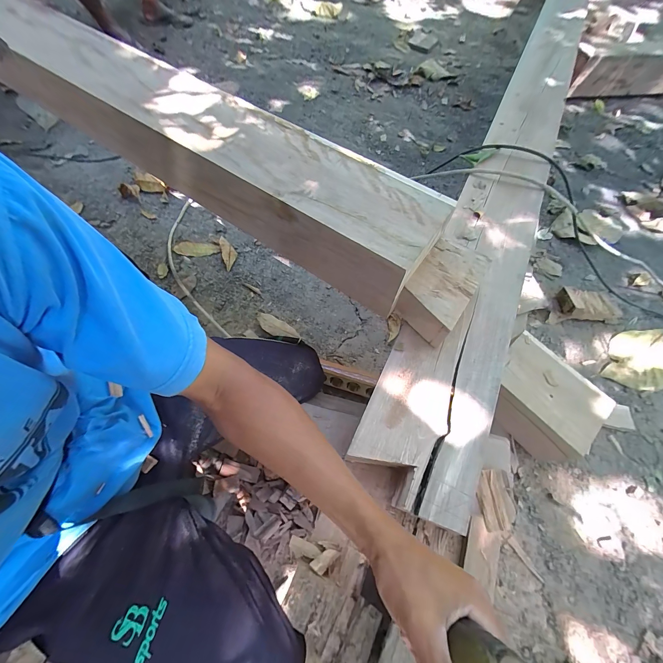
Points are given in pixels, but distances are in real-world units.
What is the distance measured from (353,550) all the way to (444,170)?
0.851 meters

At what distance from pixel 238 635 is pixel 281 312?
0.696 meters

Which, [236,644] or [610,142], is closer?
[236,644]

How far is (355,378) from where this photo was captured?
2.474ft

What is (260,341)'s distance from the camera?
580mm

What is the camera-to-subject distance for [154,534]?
395 mm

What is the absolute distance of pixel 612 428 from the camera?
783 millimetres

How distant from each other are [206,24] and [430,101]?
150.8cm

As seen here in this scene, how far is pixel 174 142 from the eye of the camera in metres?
0.514

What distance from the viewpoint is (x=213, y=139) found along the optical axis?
0.520 m

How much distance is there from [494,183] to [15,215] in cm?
81.2

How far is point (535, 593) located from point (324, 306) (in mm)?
821

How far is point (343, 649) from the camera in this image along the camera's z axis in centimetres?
34.4

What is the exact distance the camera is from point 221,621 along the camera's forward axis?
1.126 ft

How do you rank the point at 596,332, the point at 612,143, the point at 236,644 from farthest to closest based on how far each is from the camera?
the point at 612,143, the point at 596,332, the point at 236,644

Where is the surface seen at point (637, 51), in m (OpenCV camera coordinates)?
(1.335, -1.219, 1.302)

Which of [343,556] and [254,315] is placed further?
[254,315]

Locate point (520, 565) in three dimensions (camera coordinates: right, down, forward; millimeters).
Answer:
(404, 500, 638)

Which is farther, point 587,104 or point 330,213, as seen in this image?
point 587,104

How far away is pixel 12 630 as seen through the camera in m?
0.320

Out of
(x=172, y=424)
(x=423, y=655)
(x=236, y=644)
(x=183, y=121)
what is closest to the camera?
(x=423, y=655)

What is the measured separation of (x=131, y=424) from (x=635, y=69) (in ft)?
7.459

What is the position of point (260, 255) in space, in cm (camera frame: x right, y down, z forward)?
(-24.0, -25.5, 100.5)
